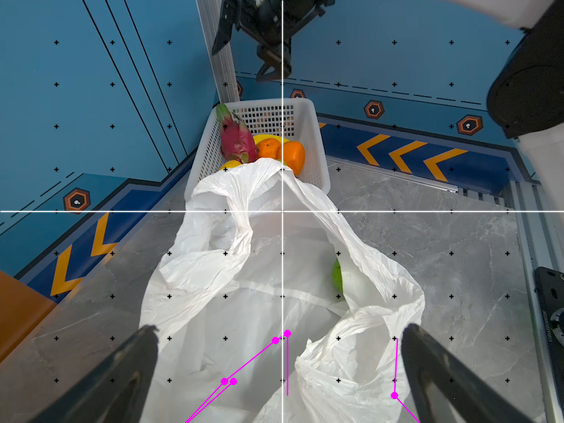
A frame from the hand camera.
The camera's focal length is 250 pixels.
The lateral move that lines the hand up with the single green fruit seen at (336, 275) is 9.5 centimetres right.
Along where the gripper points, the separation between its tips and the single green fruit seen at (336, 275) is 24.6 centimetres.
